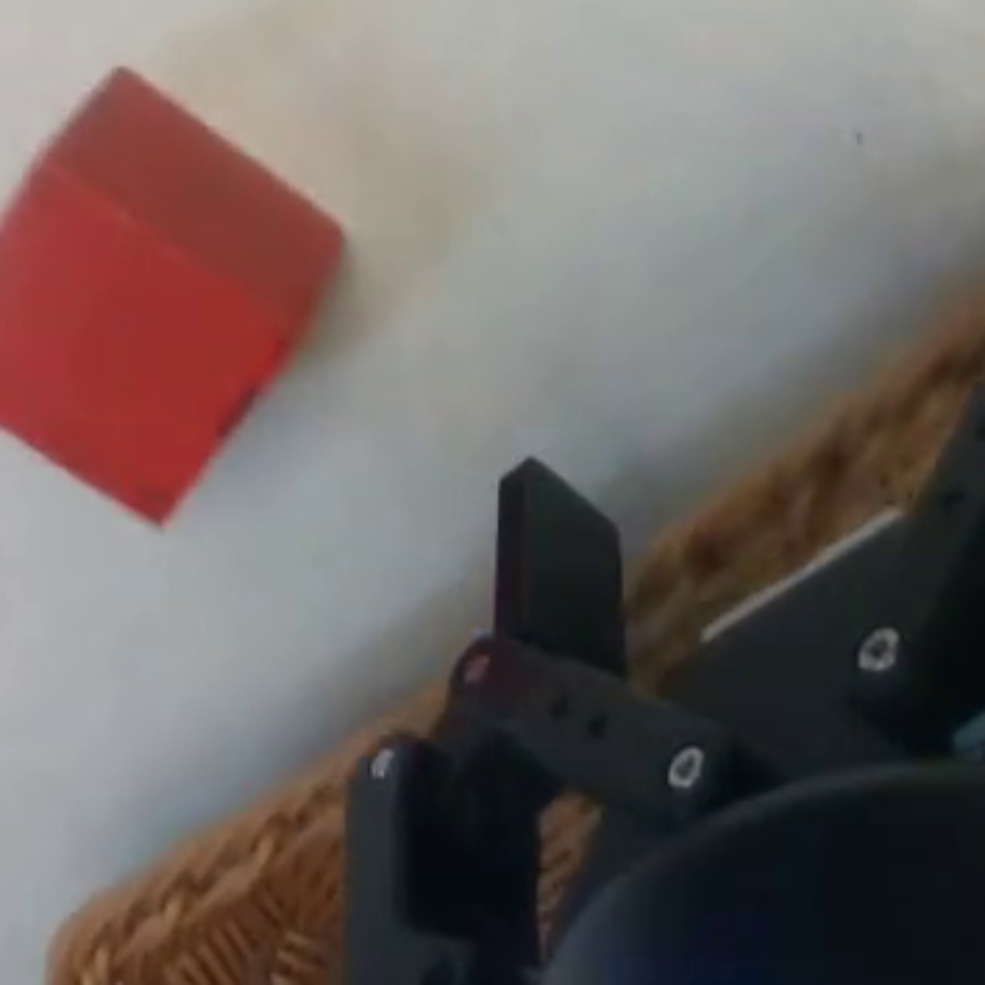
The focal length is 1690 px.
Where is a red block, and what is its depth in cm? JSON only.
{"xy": [151, 274], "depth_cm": 27.5}
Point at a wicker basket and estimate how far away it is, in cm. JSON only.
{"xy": [196, 978], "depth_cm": 36.6}
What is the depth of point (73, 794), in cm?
39.8
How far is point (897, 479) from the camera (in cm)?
27.8
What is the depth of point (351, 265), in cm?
32.7
